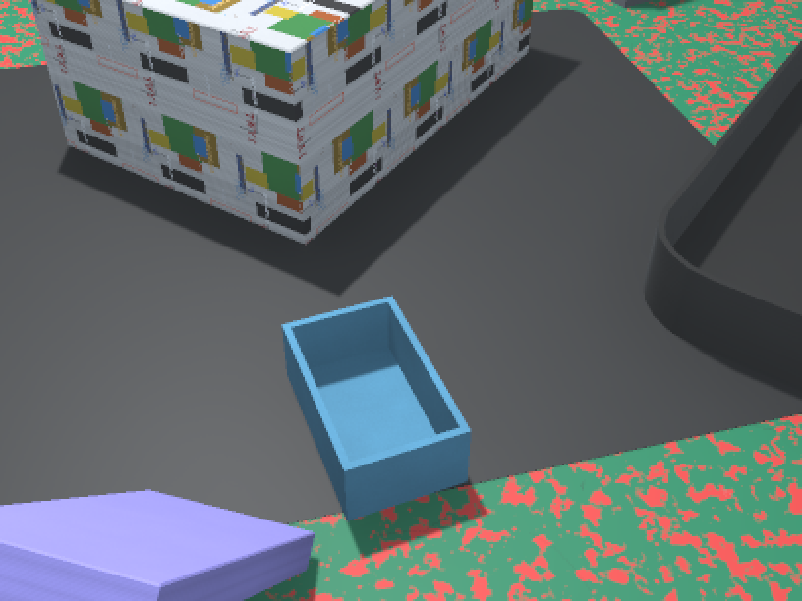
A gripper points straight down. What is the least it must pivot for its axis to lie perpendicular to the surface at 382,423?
0°

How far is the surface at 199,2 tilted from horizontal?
0°

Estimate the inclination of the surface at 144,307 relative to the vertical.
90°

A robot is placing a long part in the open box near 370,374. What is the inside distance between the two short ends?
6.7 cm

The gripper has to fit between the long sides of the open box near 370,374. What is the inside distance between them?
3.9 cm

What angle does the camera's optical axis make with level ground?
42°

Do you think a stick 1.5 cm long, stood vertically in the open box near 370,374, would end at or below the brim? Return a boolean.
True

